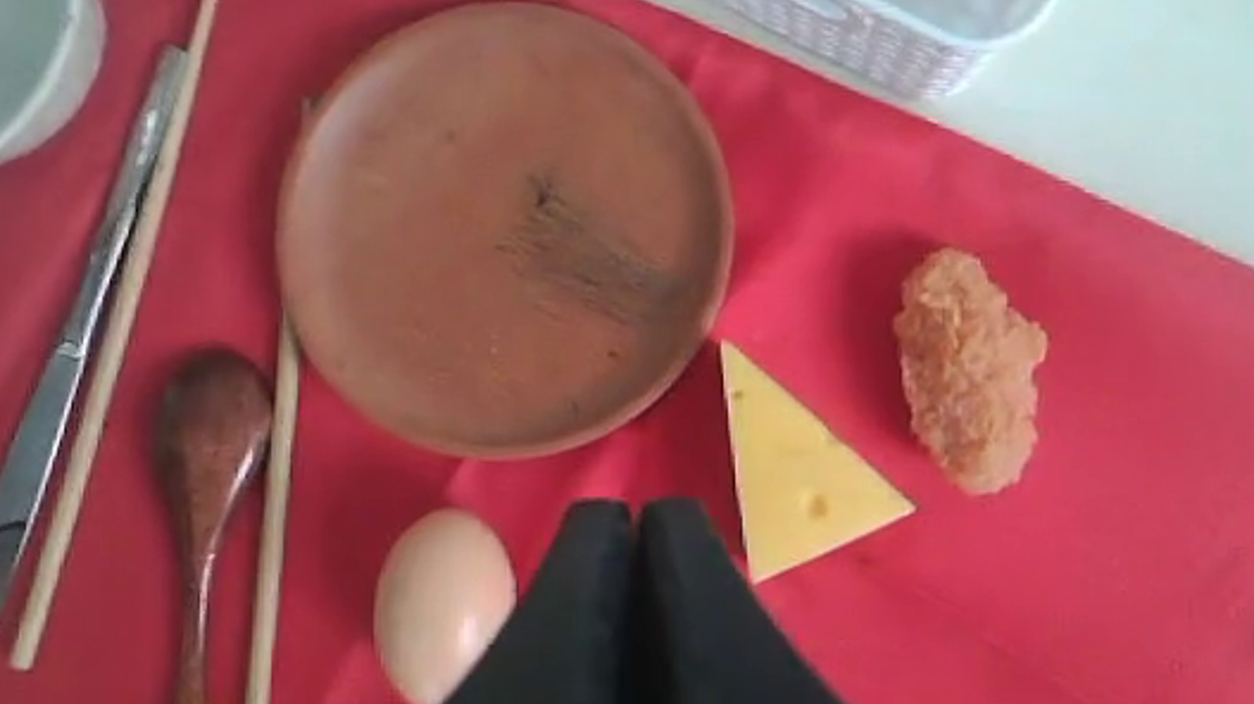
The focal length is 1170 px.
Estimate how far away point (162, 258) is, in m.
0.407
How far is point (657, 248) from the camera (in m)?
0.374
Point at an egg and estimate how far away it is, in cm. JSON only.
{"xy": [446, 605], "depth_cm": 34.3}
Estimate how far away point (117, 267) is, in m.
0.408
